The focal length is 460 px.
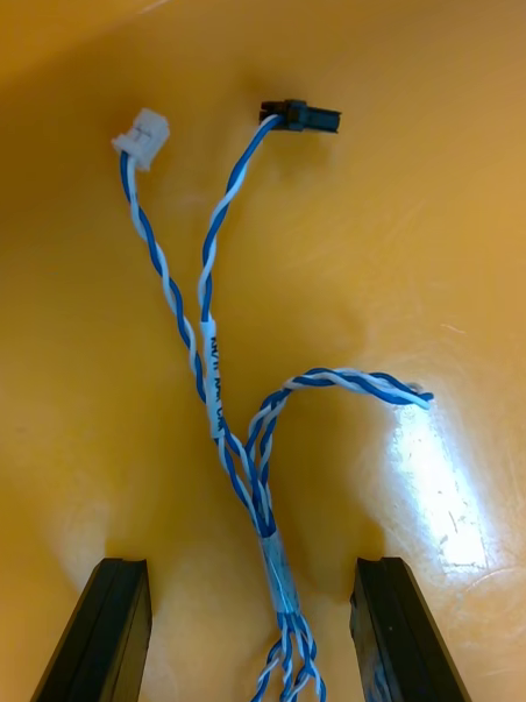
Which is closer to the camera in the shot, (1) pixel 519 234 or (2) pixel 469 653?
(1) pixel 519 234

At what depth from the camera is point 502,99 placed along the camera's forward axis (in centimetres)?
8.4

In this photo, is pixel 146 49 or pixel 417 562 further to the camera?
pixel 417 562

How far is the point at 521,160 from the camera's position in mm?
87

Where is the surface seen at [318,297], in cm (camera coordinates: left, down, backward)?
(-1.1, -1.1, -9.1)

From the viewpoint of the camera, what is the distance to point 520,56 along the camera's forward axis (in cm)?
8.3

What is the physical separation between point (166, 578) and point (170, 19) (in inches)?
4.39

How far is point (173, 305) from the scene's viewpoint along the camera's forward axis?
0.292 ft

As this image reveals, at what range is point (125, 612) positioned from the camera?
3.36 inches

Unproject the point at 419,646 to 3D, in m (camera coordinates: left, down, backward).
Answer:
(-0.027, 0.051, -0.078)

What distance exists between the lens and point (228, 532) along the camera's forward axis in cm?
10.2

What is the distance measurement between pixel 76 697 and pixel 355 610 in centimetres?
5.9

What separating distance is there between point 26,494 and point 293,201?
0.267 ft

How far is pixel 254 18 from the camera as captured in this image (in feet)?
0.256

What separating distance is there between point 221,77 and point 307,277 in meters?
0.039

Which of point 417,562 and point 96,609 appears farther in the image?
point 417,562

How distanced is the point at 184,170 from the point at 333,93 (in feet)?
0.098

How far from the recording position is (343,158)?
0.085m

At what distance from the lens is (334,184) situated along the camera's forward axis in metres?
0.086

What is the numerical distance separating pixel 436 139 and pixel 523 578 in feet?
0.330

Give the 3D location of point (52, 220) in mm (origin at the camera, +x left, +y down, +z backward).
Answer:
(39, -24, -84)
